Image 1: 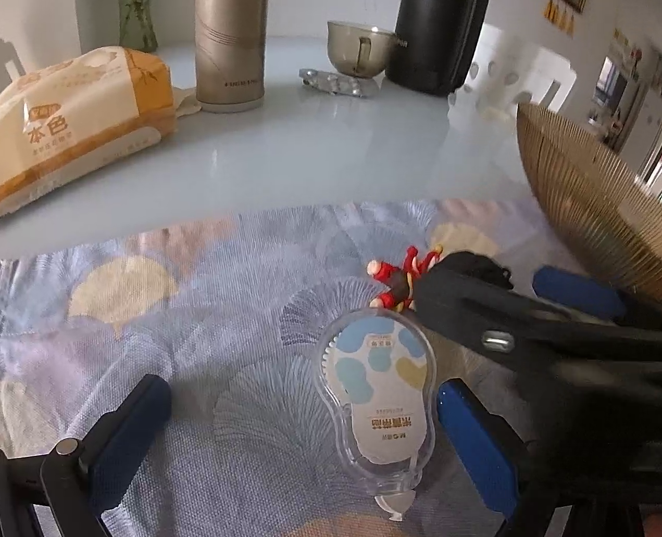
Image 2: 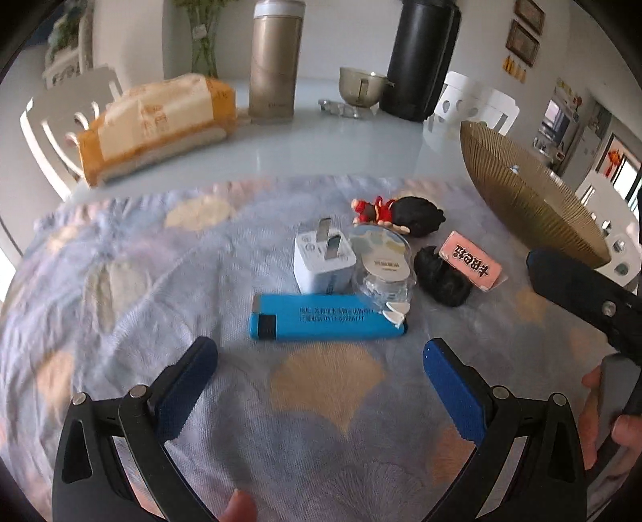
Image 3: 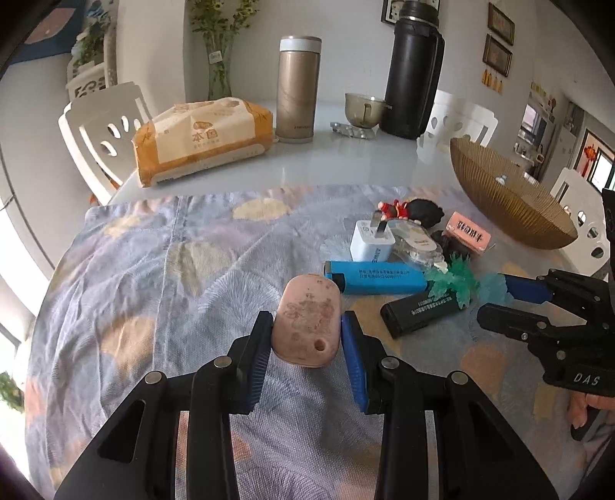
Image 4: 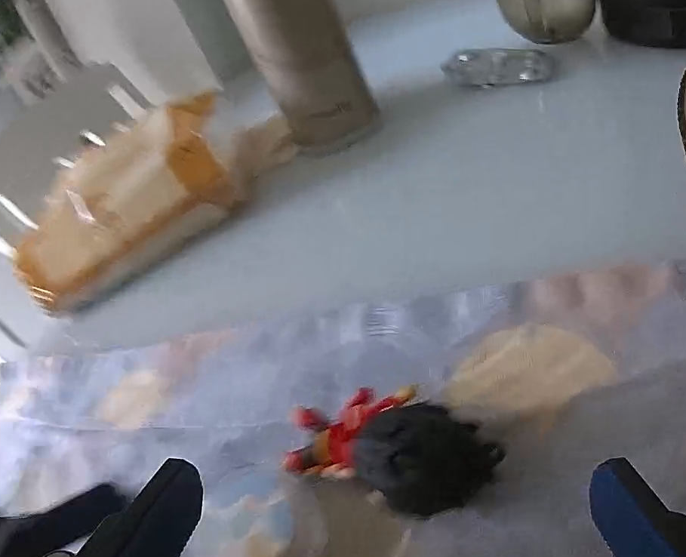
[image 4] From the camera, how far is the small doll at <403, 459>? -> about 4.6 inches
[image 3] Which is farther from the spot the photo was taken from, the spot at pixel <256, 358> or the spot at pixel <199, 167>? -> the spot at pixel <199, 167>
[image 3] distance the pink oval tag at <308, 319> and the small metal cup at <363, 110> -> about 20.6 inches
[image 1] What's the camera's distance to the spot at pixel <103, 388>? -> about 3.7 inches
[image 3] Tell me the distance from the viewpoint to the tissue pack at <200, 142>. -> about 10.1 inches
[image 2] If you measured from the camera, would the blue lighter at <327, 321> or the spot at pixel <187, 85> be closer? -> the blue lighter at <327, 321>
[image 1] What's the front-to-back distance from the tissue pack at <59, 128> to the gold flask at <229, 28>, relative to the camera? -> about 2.7 inches
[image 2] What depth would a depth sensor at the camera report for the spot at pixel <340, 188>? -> about 8.2 inches
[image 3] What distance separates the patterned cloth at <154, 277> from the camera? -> about 6.1 inches
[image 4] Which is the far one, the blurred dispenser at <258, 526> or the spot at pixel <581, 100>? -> the spot at pixel <581, 100>
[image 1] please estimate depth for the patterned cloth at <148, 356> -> about 4.3 inches
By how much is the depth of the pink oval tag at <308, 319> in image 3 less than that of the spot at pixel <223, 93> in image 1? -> 5.6 inches
